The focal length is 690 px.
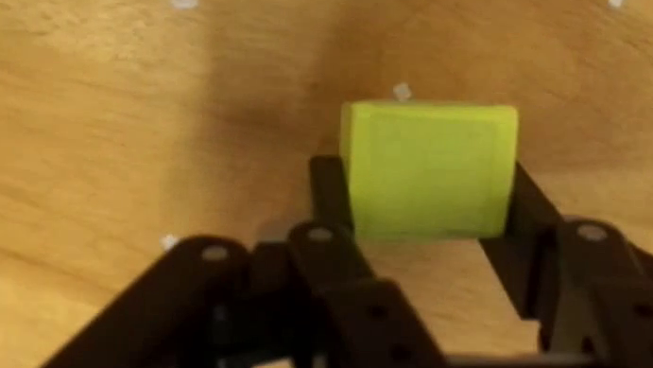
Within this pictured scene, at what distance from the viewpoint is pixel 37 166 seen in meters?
0.199

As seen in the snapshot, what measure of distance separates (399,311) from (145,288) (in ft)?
0.131

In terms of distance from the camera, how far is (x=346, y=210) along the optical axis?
139 mm

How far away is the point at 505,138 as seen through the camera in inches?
5.93

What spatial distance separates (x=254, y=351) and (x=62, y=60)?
109 mm

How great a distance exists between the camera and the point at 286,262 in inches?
4.86

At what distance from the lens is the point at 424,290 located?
21.7 cm

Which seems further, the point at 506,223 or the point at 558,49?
the point at 558,49

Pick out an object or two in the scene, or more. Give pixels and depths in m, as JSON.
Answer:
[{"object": "yellow cube", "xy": [431, 169], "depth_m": 0.151}]

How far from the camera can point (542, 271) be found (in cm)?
13.8

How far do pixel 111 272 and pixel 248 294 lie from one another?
0.111m

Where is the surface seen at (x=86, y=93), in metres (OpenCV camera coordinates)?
(-0.067, -0.025, 0.191)

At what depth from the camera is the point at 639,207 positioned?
0.206 metres

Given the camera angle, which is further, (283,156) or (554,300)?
(283,156)

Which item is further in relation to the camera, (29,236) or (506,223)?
(29,236)

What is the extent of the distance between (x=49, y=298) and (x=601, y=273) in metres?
0.168

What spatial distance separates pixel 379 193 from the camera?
15.2 cm

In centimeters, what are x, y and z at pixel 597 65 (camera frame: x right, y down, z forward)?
(7.3, -3.2, 18.9)
